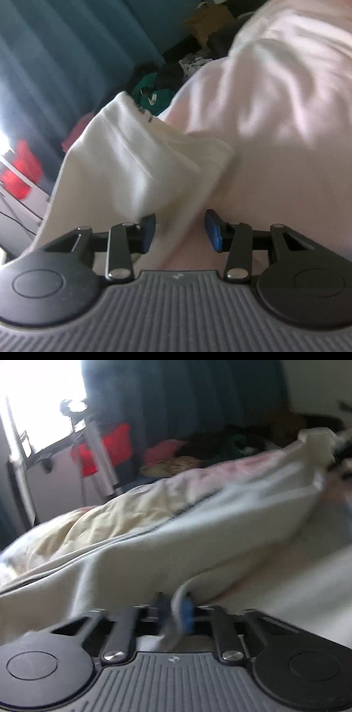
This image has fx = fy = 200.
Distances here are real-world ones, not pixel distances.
Between point [273, 430] and point [307, 638], the distance is 165.9 cm.
In camera coordinates, point [78, 420] has a depth of 75.2 cm.
Point [273, 430] sits 128.2 cm from the camera.
Out of point [124, 642] and point [38, 424], the one further from the camera is point [38, 424].
Point [307, 638] is at a depth of 6.0 cm.
From where the picture was taken, point [295, 394] is about 125.8 cm away.
The estimated depth of point [138, 478] from the camera is 118.6 cm.
